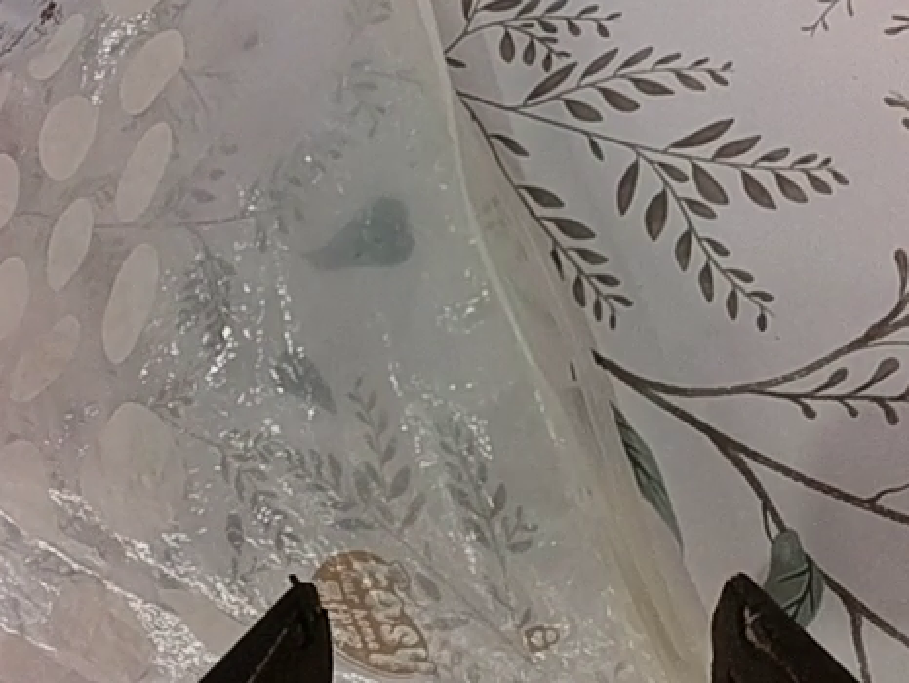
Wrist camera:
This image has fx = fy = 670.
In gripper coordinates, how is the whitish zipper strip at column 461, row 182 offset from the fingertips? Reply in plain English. 13 millimetres left, 39 millimetres up and 90 millimetres forward, relative to the hand.
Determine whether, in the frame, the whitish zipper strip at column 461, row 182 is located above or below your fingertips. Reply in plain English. In the frame, the whitish zipper strip at column 461, row 182 is above the fingertips.
